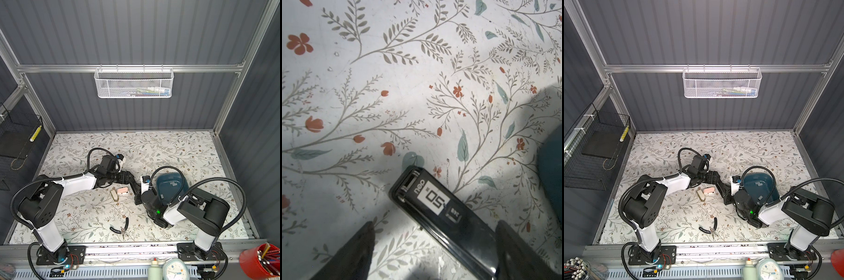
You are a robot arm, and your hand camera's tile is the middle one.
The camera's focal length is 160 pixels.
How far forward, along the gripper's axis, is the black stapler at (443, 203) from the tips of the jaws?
Around 0.9 in.
